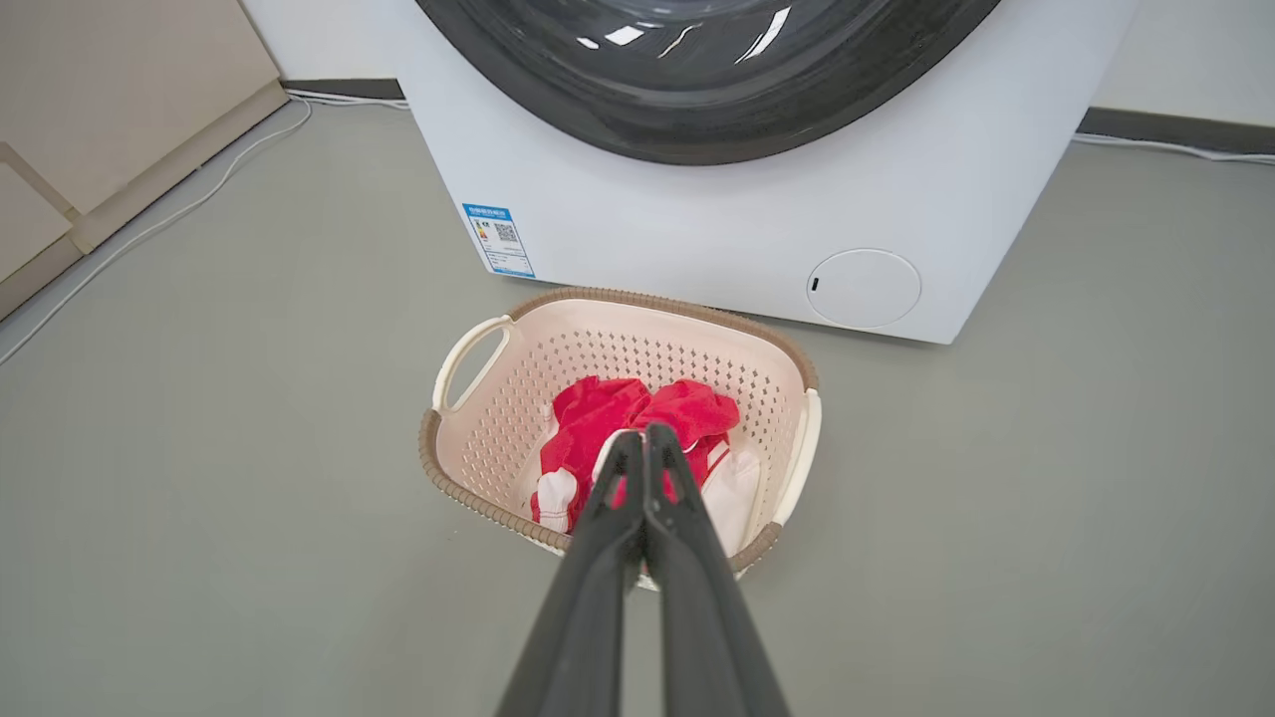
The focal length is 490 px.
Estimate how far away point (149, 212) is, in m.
1.029
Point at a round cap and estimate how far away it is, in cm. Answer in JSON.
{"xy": [863, 290], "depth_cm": 51.8}
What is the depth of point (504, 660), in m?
0.416
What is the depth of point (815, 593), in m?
0.423
